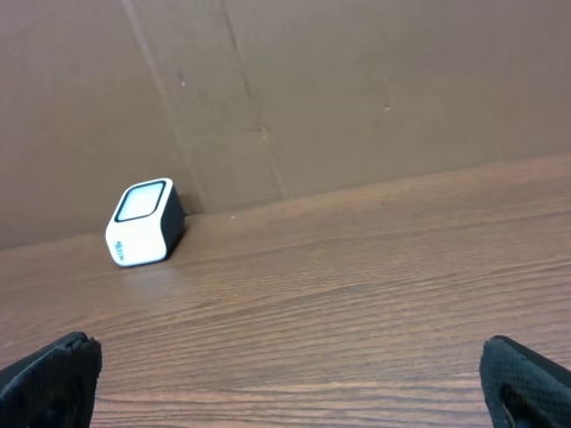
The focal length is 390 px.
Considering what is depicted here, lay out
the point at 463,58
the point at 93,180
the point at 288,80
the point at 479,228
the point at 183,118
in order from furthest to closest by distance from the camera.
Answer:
the point at 93,180
the point at 183,118
the point at 288,80
the point at 463,58
the point at 479,228

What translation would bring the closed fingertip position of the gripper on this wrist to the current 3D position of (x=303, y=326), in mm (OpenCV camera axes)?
(15, 74, 276)

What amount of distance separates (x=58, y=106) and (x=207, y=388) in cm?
56.4

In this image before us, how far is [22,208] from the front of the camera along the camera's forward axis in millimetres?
789

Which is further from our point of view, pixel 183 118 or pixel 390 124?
pixel 183 118

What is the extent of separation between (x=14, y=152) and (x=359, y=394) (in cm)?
75.2

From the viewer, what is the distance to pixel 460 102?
538mm

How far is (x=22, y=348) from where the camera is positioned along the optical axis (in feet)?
1.541

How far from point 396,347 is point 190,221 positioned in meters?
0.459

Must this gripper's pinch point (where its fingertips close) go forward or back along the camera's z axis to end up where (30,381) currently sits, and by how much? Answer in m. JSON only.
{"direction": "back", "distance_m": 0.021}

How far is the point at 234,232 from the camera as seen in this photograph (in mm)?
596

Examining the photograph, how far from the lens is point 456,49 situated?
0.508 meters

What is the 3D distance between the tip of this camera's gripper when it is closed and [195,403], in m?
0.272

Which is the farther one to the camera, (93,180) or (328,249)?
(93,180)

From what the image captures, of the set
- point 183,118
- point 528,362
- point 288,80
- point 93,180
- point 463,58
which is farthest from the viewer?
point 93,180

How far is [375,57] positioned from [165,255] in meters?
0.410

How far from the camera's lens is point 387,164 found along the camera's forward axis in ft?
1.972

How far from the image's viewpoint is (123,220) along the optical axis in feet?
1.900

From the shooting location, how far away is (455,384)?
27.4 centimetres

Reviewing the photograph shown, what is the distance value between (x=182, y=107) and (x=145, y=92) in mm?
64

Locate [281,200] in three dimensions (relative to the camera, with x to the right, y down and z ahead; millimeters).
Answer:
(-6, -23, 659)

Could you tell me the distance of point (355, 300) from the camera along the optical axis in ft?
1.259

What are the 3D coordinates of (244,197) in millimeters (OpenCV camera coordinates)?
(-71, -28, 677)

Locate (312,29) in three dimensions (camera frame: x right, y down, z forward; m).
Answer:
(0.037, -0.256, 0.530)

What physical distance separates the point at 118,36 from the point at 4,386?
0.631 m

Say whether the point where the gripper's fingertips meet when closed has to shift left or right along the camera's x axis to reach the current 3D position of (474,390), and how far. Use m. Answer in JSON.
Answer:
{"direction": "right", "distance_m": 0.129}

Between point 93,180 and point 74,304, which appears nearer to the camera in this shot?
point 74,304
